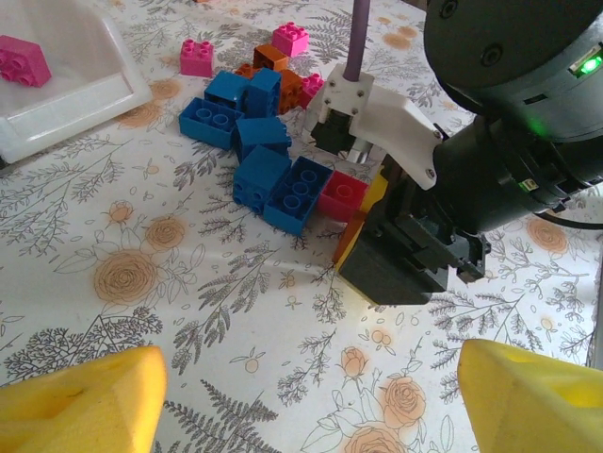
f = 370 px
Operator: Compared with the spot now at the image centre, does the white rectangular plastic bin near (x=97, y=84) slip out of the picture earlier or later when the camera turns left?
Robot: Later
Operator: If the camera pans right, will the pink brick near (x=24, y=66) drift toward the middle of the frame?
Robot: No
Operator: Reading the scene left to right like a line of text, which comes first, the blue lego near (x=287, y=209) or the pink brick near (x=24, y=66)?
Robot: The pink brick
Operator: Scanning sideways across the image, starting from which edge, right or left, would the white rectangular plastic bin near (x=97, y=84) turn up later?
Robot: Right
